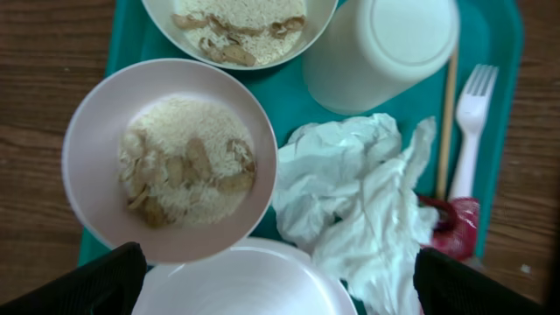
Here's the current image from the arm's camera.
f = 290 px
### Should you shift left or right to be lined up with the napkin at 353,218?
A: right
B: left
A

### What's the approach-axis offset to the napkin at 353,218 from the fingertips?
A: 14 inches
B: 29 inches
C: 7 inches
D: 3 inches
D

